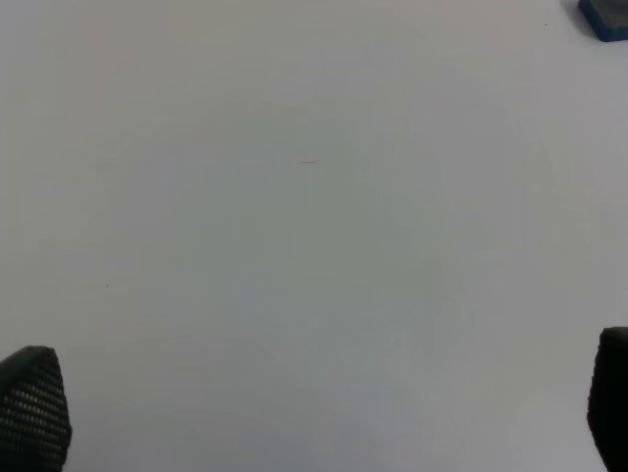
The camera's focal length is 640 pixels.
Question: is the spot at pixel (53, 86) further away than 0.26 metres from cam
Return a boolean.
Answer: true

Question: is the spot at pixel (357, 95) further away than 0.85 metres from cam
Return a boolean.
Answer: false

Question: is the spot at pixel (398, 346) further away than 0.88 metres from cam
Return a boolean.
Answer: false

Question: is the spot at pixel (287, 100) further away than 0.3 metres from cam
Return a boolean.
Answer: true

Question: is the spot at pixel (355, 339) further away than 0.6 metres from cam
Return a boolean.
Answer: false

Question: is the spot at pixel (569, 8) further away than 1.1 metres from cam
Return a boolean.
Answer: false

